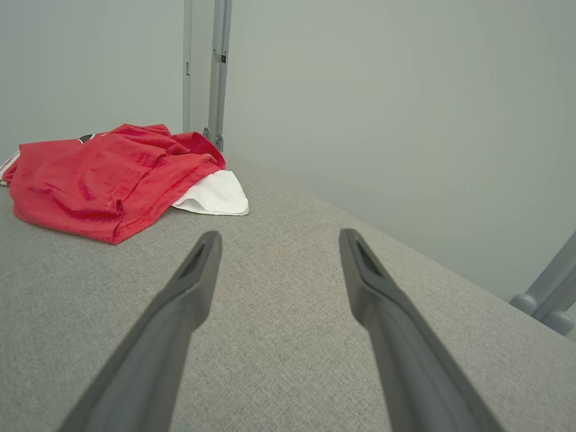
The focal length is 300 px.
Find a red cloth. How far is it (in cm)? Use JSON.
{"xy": [94, 189], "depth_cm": 32.9}
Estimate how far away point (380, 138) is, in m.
0.673
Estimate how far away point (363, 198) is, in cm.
74.0
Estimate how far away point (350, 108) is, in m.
0.704
